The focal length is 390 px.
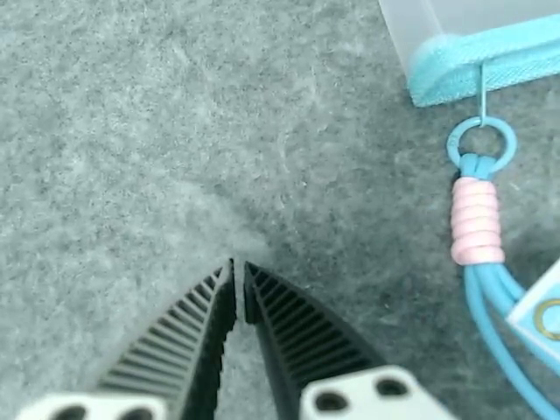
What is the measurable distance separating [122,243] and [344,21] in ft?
0.403

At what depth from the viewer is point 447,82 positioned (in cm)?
13.3

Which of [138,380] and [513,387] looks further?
[513,387]

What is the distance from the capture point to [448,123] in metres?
0.143

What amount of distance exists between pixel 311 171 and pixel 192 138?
5.0cm

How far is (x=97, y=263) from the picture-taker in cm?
15.2

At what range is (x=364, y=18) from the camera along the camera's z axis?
0.156 meters

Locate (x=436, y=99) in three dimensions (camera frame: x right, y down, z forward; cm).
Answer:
(5.6, -4.0, 14.1)

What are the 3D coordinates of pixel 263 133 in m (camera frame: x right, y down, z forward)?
(-0.006, -0.030, 0.152)

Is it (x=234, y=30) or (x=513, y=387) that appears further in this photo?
(x=234, y=30)

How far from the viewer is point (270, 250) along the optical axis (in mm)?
143

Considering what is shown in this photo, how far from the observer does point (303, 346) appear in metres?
0.091

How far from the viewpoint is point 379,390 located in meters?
0.074

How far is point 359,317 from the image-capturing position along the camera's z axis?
135mm

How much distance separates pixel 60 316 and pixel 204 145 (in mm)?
84

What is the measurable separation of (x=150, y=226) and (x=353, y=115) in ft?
0.288

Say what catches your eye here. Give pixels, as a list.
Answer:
- zipper cord (477, 220)

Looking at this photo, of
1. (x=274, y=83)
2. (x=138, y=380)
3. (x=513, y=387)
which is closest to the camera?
(x=138, y=380)
